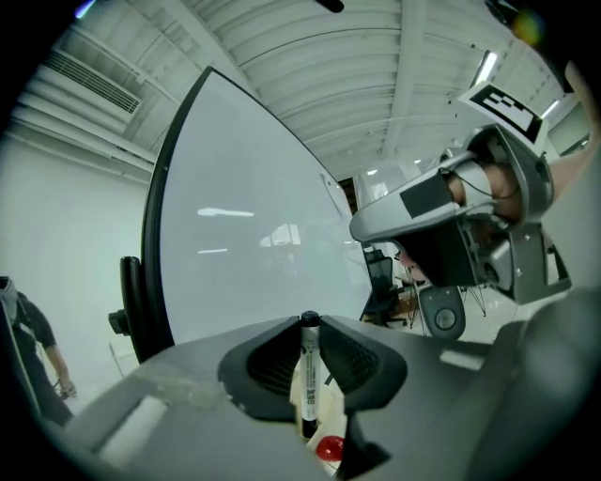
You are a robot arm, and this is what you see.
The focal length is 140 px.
Find the distance between the spot at pixel [238, 180] and the camera. In meters, please.
The depth of the spot at pixel [238, 180] is 0.239 m.
At what distance from the camera does the spot at pixel [359, 137] appear, in meters?
The camera sees the spot at pixel [359, 137] at a depth of 1.771 m.
How much farther from the viewer is the spot at pixel [297, 172] than the spot at pixel [182, 176], in meters?
Depth-wise, the spot at pixel [297, 172] exceeds the spot at pixel [182, 176] by 0.332 m.
